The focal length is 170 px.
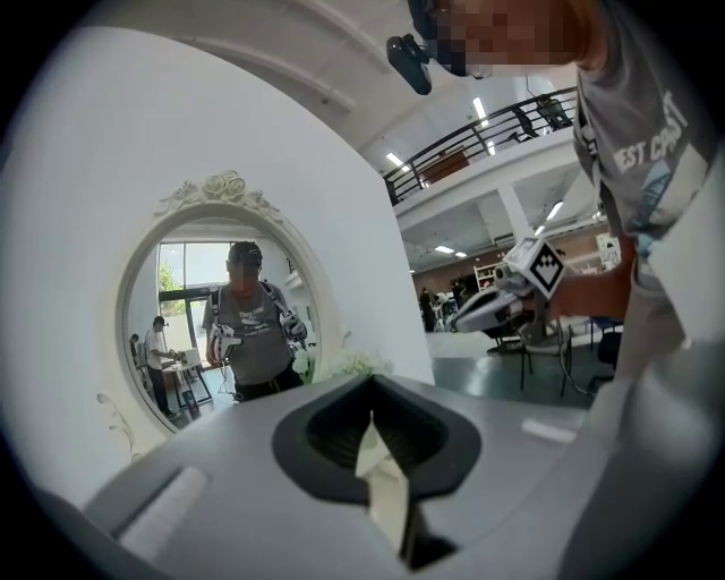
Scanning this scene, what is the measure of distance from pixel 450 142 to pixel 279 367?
4186 mm

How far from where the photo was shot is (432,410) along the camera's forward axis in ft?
0.21

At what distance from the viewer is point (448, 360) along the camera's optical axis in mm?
2976

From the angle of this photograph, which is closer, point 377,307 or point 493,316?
point 493,316

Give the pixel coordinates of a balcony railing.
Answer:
(486, 130)

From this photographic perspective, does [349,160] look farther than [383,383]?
Yes

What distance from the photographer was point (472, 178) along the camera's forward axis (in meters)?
2.14

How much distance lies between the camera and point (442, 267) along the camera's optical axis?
18.915 feet

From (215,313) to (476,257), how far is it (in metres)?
6.58

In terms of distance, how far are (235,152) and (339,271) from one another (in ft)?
1.64

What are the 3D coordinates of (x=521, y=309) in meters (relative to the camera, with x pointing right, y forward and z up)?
(0.234, 0.202, -0.028)

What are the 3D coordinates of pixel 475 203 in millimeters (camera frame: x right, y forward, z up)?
(1839, 2387, 1474)

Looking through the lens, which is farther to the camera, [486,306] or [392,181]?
[392,181]

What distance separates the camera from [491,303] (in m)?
0.23

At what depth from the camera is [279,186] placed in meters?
0.44

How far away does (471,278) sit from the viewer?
5349mm

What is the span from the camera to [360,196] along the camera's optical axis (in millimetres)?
798

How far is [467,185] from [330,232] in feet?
9.34
